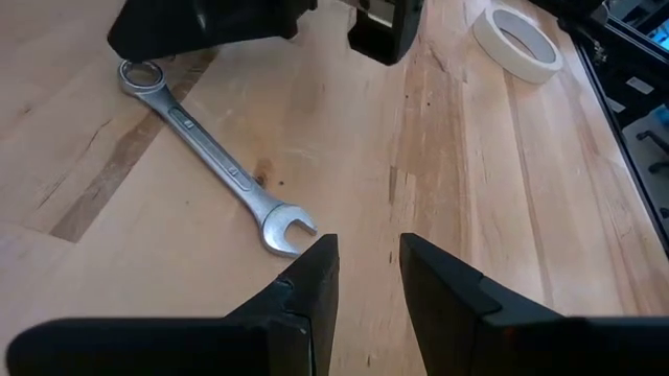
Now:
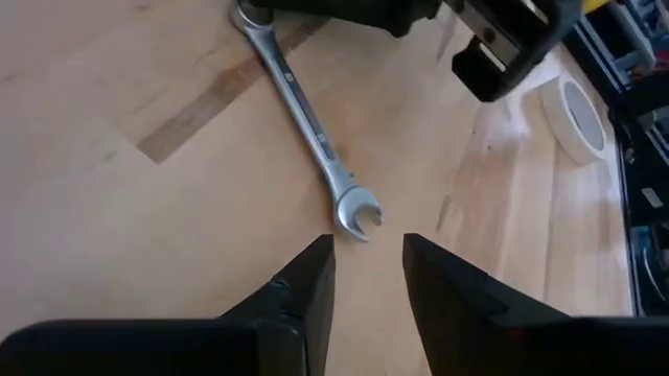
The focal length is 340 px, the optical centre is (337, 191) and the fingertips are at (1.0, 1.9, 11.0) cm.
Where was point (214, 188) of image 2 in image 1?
[138, 246]
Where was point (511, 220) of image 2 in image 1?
[473, 162]
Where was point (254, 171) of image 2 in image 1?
[175, 219]
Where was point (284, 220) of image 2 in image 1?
[216, 256]
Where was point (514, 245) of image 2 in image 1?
[484, 186]
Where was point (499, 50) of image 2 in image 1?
[381, 12]
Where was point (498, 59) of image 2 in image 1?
[386, 20]
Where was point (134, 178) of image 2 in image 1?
[55, 263]
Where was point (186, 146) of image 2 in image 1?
[101, 217]
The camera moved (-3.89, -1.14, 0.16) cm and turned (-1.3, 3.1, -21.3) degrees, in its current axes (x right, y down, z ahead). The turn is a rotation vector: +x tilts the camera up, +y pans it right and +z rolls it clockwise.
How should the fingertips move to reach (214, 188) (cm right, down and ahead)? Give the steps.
Same point in image 1: (138, 246)
Lens distortion: small
Corrected for the turn = (138, 246) rotated by (1.3, -3.1, 21.3) degrees = (108, 158)
Disparity in x = 108 - 214 = -106 px
Pixels from centre = 108 - 337 = -229 px
Depth = (focal length * move right - pixels from centre * move ahead) / disparity = (340 * (-3.89) - (-229) * 0.16) / (-106) = (-1322.6 - (-36.64)) / (-106) = -1285.96 / (-106) = 12.1 cm
Right of the camera = (x - centre x) * depth / focal length = (214 - 337) * 12.1 / 340 = -4.4 cm
Down from the camera = (y - centre y) * depth / focal length = (188 - 191) * 12.1 / 340 = -0.1 cm
Offset = (right, down, depth) - fingertips = (-4.4, -0.1, 12.1) - (1.0, 1.9, 11.0) = (-5.4, -2.0, 1.1) cm
Between the fingers? no
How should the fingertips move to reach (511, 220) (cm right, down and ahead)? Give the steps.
Same point in image 1: (473, 162)
Lens distortion: small
Corrected for the turn = (473, 162) rotated by (1.3, -3.1, 21.3) degrees = (455, 202)
Disparity in x = 455 - 511 = -56 px
Pixels from centre = 455 - 337 = 118 px
Depth = (focal length * move right - pixels from centre * move ahead) / disparity = (340 * (-3.89) - 118 * 0.16) / (-56) = (-1322.6 - 18.88) / (-56) = -1341.48 / (-56) = 24.0 cm
Right of the camera ~ 12.5 cm
Down from the camera ~ 2.1 cm
Offset = (right, down, depth) - fingertips = (12.5, 2.1, 24.0) - (1.0, 1.9, 11.0) = (11.5, 0.2, 13.0) cm
Between the fingers? no
